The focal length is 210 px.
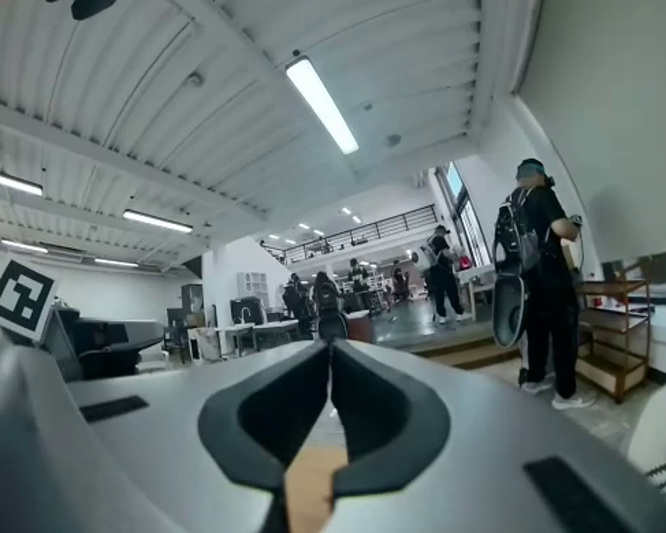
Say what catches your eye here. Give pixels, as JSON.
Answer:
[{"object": "backpack", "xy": [510, 237]}]

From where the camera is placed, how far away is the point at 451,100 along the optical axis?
1736 mm

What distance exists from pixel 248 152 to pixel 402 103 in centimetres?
185.3

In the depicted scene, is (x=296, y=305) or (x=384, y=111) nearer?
(x=384, y=111)

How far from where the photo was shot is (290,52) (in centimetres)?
107.9

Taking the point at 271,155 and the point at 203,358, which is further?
the point at 203,358

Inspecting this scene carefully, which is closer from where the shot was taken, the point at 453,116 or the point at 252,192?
the point at 453,116

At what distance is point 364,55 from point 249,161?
1768mm

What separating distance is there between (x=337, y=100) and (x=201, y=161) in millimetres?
1732

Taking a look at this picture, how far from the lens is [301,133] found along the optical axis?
1.992 metres

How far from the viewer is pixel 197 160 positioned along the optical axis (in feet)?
6.531

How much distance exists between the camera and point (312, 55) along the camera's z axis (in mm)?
1133

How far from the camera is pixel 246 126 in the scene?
1.723 metres

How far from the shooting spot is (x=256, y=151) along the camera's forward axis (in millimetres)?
2113

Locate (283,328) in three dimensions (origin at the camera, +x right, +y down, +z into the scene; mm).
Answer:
(-768, 990, 3190)

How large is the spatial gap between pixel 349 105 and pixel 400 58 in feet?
2.227

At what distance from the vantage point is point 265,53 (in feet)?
3.427

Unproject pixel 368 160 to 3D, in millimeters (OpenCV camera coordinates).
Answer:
(528, -1536, 2745)
